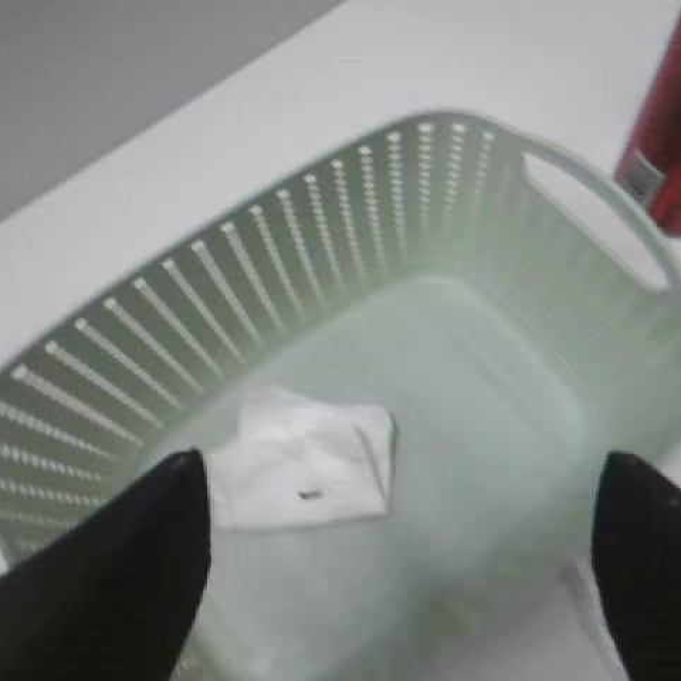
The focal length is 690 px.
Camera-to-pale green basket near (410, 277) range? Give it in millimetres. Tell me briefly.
Its depth is about 321 millimetres.
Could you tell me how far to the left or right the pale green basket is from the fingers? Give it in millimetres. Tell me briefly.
Estimate: 7 millimetres right.
